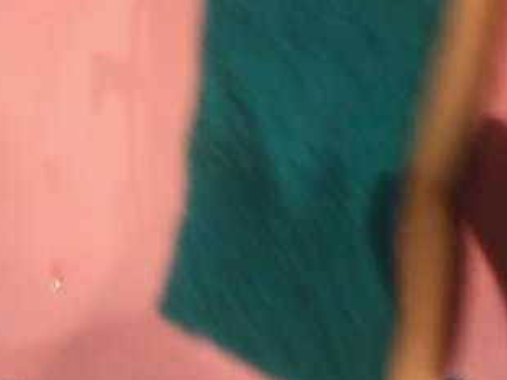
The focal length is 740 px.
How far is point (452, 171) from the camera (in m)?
0.171
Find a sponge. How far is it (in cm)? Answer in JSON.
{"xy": [333, 159], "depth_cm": 16.6}
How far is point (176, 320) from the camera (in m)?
0.191
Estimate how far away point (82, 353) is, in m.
0.259
